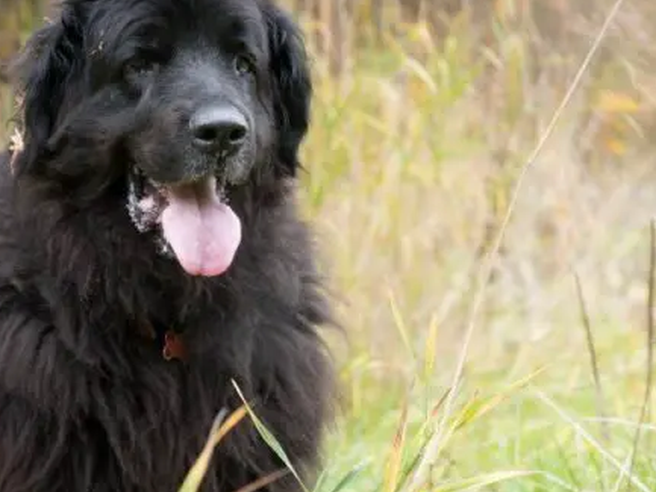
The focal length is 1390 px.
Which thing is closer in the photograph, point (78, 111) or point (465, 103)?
point (78, 111)

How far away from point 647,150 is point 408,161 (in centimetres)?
357

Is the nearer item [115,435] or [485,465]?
[115,435]

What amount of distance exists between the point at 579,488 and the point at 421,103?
239 cm

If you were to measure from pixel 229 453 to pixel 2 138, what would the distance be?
3017 millimetres

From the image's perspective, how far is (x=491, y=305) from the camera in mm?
5984

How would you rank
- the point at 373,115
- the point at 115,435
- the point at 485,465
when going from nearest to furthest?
the point at 115,435 → the point at 485,465 → the point at 373,115

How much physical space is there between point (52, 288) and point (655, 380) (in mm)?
2700

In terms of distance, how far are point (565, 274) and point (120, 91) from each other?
3.04 meters

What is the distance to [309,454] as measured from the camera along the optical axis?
310cm

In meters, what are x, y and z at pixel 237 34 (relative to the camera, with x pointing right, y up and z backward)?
(-0.22, 0.50, -3.32)

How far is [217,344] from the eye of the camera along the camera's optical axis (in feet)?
10.1

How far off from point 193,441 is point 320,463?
13.0 inches

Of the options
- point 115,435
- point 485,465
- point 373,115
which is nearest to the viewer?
point 115,435

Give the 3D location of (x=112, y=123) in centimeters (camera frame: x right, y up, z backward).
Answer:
(-49, 28, -314)

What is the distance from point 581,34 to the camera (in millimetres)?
6650

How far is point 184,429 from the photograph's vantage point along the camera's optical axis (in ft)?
9.75

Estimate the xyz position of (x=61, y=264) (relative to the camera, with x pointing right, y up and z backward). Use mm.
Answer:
(-589, -40, -3054)

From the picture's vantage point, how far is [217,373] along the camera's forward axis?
3055mm

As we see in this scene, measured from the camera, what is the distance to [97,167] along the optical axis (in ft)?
10.2

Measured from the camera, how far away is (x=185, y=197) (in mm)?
3119

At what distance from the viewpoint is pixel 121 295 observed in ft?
10.0

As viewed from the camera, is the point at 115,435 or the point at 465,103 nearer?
the point at 115,435
